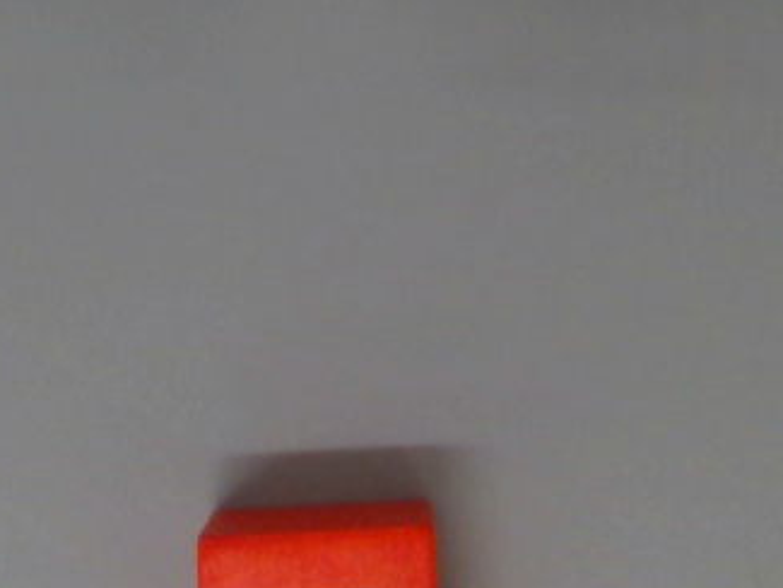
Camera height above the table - 0.29 metres
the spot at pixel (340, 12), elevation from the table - 0.00 metres
